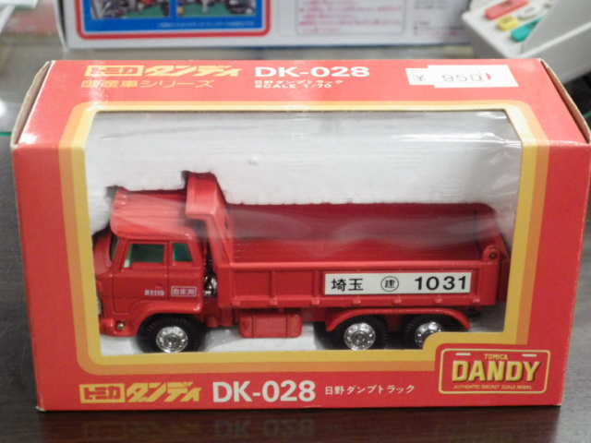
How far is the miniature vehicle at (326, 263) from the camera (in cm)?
32.7
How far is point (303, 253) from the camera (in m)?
0.309
